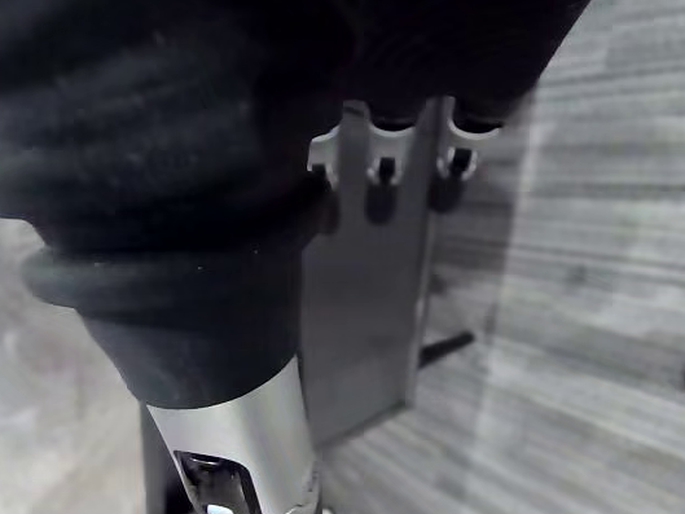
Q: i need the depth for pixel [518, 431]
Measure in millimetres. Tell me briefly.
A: That's 710 mm.
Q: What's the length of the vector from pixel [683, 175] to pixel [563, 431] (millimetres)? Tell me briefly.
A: Close to 435 mm.
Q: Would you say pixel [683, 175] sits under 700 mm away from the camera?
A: yes
